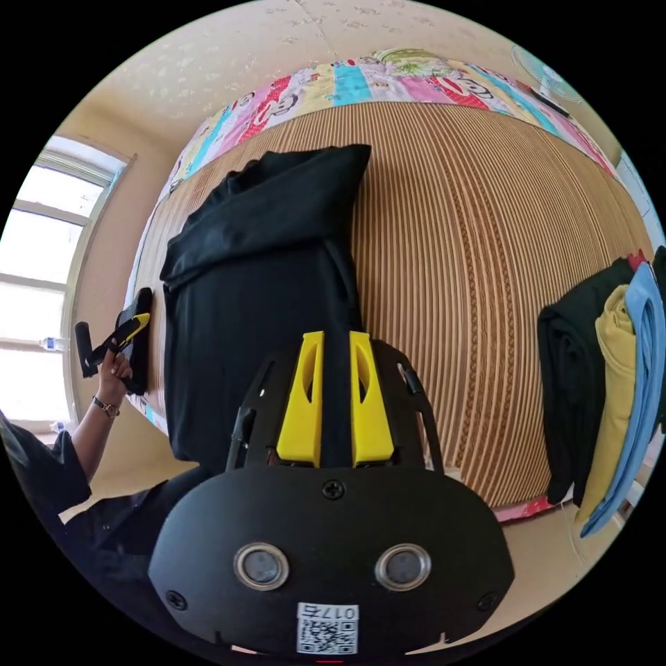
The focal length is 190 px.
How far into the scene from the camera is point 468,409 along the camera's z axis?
0.628ft

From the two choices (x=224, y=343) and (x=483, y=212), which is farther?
(x=224, y=343)

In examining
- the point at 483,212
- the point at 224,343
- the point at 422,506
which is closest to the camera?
the point at 422,506

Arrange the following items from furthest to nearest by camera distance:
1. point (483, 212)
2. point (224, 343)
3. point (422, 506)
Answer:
point (224, 343) > point (483, 212) > point (422, 506)

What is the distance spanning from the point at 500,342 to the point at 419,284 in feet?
0.412

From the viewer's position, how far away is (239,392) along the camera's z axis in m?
0.276

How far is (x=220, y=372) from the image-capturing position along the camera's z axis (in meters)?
0.290

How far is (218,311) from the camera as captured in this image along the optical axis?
30.0 cm

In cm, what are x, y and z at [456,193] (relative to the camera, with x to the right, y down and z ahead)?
(18.3, -21.8, 20.2)

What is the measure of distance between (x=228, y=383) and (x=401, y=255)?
0.319 meters

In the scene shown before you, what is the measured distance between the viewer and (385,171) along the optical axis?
0.242 m

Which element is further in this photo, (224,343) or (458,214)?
(224,343)

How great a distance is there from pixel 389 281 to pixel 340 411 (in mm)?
171

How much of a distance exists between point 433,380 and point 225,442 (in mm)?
338

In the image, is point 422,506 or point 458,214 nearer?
point 422,506

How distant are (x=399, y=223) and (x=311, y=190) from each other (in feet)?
0.440

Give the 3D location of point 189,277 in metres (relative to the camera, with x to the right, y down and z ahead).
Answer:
(-0.301, -0.134, 0.329)

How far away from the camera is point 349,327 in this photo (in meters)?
0.227

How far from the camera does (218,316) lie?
30.0cm

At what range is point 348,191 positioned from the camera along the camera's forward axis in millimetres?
229

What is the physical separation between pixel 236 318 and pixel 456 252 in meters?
0.331

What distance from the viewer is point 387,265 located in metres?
0.234

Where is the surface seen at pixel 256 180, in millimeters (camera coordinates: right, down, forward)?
(-149, -314, 283)
